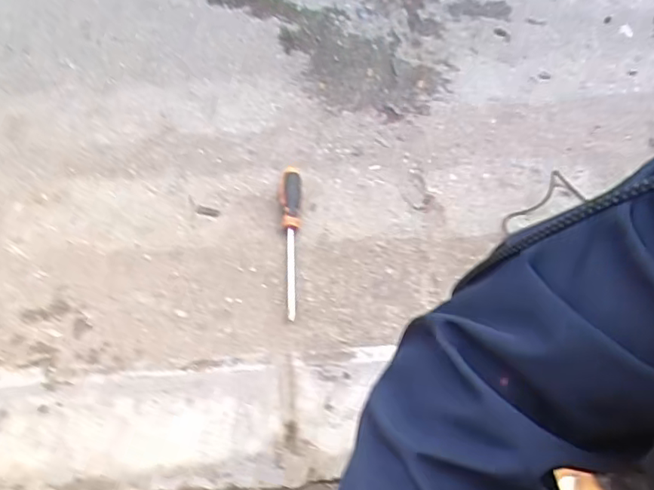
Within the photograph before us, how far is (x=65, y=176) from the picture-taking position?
939 mm

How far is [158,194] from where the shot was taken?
0.925m

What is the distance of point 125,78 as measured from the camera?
42.85 inches

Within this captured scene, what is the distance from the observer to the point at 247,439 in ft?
1.827

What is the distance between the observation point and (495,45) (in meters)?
1.116

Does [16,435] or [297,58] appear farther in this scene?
[297,58]

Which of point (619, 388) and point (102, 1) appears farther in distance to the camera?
point (102, 1)

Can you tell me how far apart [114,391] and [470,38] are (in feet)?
3.025

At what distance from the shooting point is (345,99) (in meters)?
1.064

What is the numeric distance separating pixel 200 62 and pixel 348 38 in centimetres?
30.0

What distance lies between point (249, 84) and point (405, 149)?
1.069 feet

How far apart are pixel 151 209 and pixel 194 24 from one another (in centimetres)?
48.2

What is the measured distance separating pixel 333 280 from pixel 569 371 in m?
0.635

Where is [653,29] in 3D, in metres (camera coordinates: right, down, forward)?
(0.626, -0.414, 1.152)

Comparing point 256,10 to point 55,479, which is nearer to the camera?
point 55,479

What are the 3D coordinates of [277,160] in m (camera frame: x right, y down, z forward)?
(-0.084, -0.142, 0.967)

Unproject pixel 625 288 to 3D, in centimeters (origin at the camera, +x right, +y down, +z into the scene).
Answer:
(11.0, 1.6, 22.1)

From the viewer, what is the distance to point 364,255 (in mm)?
877

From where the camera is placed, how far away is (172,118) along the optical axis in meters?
1.024

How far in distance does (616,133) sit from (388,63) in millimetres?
418

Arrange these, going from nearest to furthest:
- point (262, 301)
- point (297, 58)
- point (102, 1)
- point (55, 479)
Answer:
point (55, 479)
point (262, 301)
point (297, 58)
point (102, 1)

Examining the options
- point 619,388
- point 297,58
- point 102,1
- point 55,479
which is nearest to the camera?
point 619,388

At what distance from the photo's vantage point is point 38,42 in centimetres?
114.0
